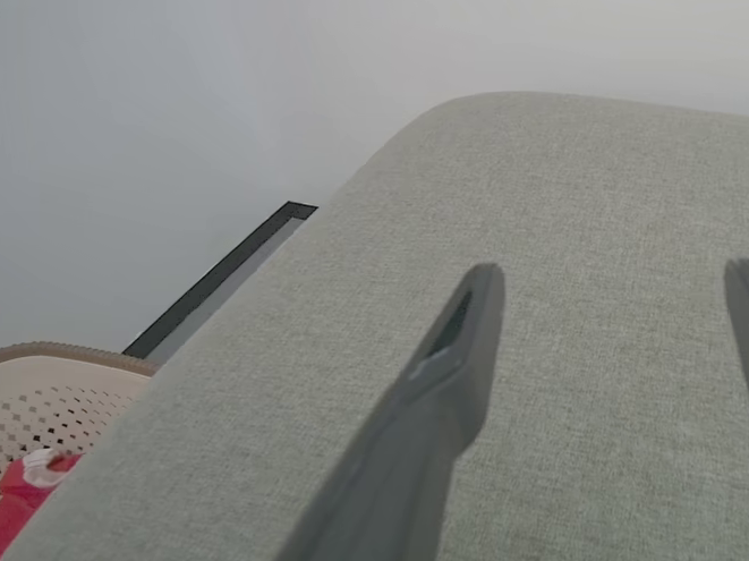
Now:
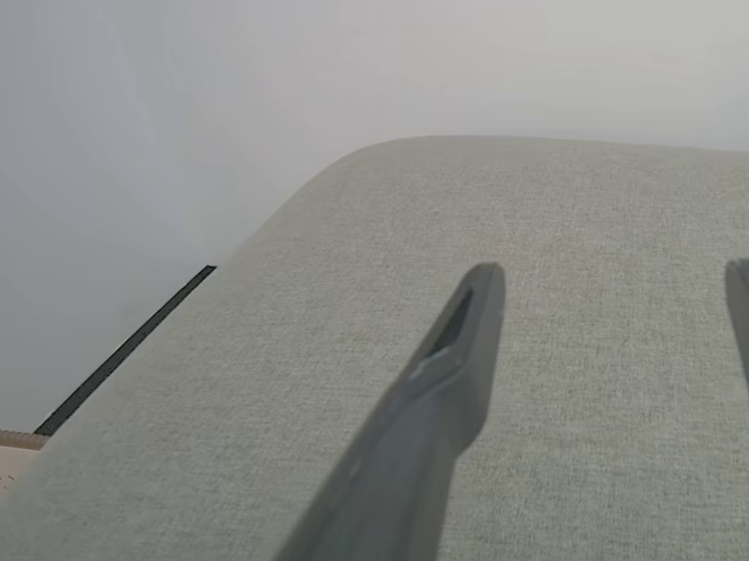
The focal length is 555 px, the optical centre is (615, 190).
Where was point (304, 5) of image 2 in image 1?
out of view
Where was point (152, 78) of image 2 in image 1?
[248, 15]
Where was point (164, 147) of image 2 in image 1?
[257, 85]
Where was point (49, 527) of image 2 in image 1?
[155, 475]
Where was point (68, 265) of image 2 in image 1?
[165, 193]
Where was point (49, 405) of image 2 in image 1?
[142, 322]
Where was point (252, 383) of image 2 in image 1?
[354, 342]
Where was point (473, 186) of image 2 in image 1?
[569, 150]
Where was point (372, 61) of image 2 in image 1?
[463, 11]
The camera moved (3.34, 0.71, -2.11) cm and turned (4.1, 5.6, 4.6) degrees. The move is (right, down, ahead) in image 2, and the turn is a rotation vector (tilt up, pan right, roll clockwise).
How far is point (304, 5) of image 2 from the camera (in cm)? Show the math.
Same point in image 1: out of view, so can't triangulate
Depth ≈ 59.1 cm
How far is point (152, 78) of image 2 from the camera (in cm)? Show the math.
Same point in image 1: (248, 15)
Lens distortion: too large to triangulate
Depth ≈ 65.4 cm
